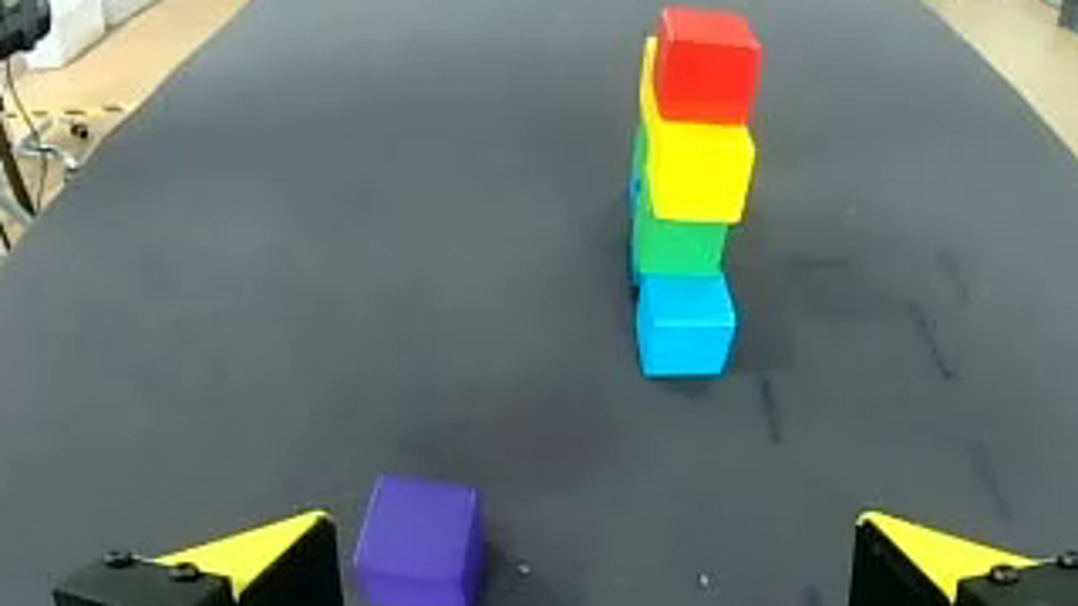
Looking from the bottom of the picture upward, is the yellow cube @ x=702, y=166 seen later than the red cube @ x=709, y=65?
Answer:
no
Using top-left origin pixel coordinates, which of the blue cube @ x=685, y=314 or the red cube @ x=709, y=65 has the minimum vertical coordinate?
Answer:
the red cube
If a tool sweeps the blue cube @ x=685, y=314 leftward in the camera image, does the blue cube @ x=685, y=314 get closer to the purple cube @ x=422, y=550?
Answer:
yes
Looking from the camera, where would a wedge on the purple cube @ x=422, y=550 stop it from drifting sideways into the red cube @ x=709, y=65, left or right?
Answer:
right
